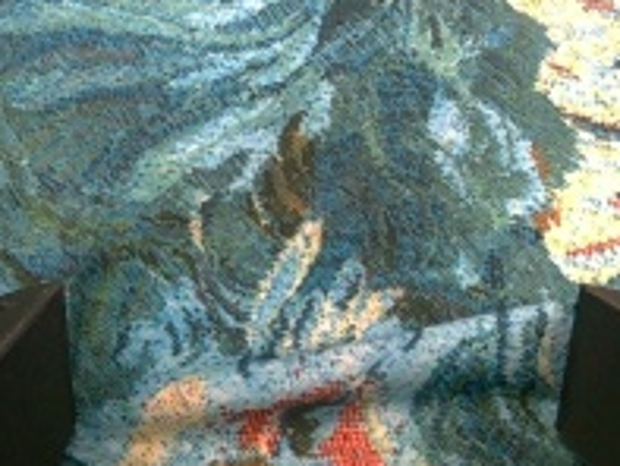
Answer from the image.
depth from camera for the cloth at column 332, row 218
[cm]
10.5 cm
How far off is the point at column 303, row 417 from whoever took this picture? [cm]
9.4 cm
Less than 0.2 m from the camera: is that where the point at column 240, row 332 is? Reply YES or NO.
YES
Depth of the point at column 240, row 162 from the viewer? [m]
0.111 m
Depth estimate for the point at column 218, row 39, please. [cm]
12.7 cm
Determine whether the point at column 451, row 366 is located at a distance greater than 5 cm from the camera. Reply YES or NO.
YES
